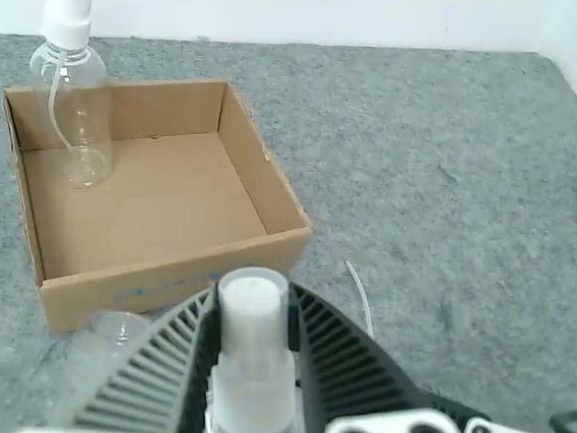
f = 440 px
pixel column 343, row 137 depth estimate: 52 centimeters
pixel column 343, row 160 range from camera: 50 centimeters
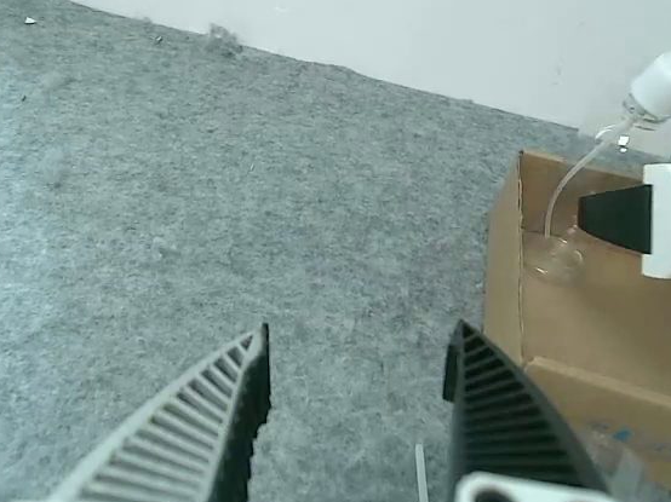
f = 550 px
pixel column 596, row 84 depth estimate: 51 centimeters
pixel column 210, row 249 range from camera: 34 centimeters
